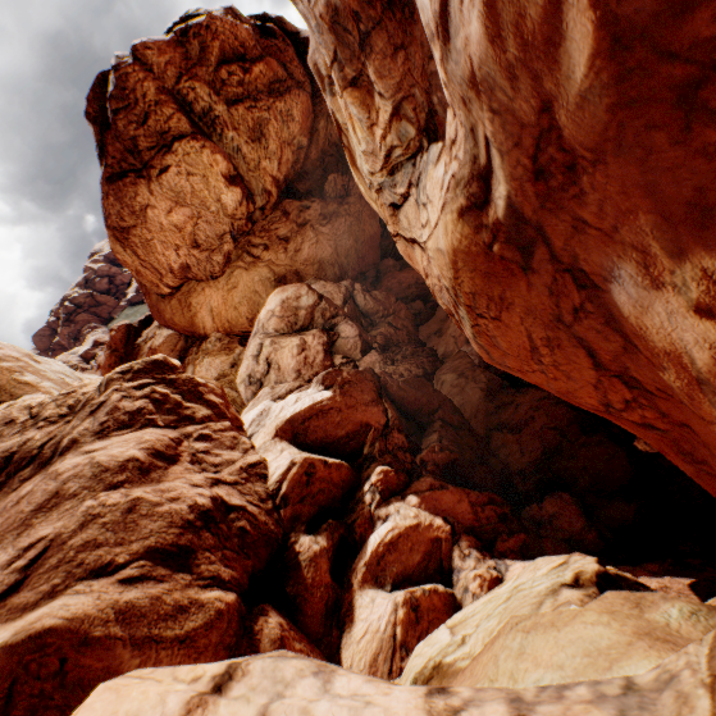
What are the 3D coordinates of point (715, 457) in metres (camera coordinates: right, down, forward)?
(6.35, 1.76, 7.06)

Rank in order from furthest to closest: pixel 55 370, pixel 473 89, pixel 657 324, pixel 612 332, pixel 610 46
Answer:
pixel 55 370 > pixel 612 332 > pixel 473 89 > pixel 657 324 > pixel 610 46

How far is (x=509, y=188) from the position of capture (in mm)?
7464

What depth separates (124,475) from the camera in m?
15.3

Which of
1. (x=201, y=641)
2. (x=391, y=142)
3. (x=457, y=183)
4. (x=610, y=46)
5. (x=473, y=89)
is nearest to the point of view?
(x=610, y=46)

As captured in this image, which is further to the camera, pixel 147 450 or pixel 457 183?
pixel 147 450

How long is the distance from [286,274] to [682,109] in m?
35.8

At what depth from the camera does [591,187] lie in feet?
19.0

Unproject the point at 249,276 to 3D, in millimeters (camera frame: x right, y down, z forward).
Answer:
(-9574, -7380, 36578)

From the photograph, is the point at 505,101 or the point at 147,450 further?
the point at 147,450

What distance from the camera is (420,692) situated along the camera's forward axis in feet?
9.50

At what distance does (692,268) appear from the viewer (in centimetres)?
512

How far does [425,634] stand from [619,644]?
10.6 metres

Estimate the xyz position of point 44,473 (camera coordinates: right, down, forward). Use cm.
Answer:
(-1220, 444, 1690)

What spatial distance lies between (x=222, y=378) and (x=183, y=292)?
357 inches

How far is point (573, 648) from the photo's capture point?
4.37 metres

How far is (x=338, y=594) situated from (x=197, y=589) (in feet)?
15.8

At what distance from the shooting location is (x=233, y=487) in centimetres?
1644

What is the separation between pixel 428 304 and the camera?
1474 inches

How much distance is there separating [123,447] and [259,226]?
26202 millimetres

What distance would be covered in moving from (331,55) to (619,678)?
647 inches

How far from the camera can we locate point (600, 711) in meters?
2.40

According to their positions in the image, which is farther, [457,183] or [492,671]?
[457,183]
